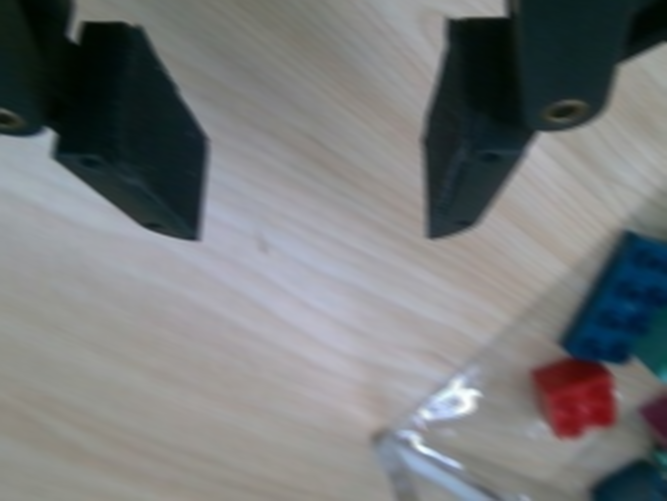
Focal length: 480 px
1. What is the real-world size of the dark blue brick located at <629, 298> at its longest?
It comes to about 0.063 m.
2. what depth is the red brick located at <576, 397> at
Somewhere near 0.221 m.
